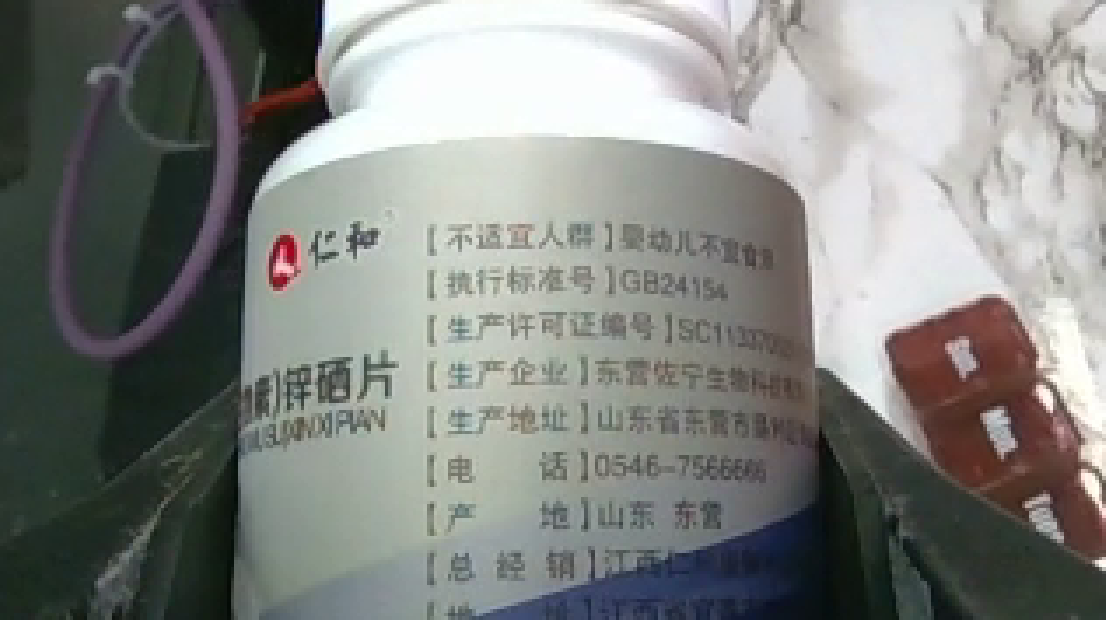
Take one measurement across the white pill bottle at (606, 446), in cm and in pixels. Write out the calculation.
Actual size ~ 4.6 cm
Edges: (243, 446), (817, 446)
Size in the image = 817 - 243 = 574 px
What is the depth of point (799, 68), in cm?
50.9
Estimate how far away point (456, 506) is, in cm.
9.7
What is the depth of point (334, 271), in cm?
10.5
